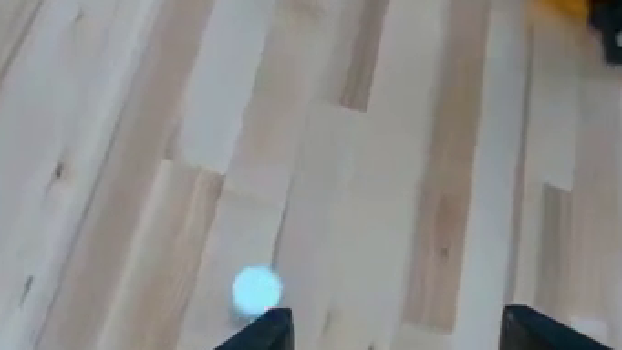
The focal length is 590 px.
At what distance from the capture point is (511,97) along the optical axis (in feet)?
1.607

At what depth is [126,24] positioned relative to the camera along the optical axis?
1.461 feet

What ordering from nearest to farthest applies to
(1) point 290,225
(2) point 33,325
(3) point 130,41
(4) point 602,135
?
(2) point 33,325
(1) point 290,225
(3) point 130,41
(4) point 602,135

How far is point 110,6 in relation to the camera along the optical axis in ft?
1.473

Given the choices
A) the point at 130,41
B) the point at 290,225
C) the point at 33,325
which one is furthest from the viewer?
the point at 130,41

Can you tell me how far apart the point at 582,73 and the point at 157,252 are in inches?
15.34

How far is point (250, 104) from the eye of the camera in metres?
0.438

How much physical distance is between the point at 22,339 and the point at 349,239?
211mm

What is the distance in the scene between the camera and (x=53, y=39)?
0.428m

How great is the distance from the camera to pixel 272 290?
322 mm

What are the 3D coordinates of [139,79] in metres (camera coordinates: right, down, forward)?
(-0.119, -0.066, 0.429)

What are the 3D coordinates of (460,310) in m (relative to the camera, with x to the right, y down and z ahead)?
(0.105, 0.095, 0.403)

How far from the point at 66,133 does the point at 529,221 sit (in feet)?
1.106

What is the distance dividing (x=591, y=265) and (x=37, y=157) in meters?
0.403

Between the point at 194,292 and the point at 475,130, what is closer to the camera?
the point at 194,292

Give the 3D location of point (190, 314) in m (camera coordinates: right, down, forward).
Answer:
(-0.075, 0.088, 0.368)

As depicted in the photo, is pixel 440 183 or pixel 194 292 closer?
pixel 194 292

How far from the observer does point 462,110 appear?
47.4 centimetres

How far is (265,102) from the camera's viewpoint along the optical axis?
0.441 metres

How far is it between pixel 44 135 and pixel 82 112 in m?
0.029

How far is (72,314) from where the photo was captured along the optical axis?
1.163 ft

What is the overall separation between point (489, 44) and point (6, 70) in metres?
0.371

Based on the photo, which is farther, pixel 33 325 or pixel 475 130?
pixel 475 130
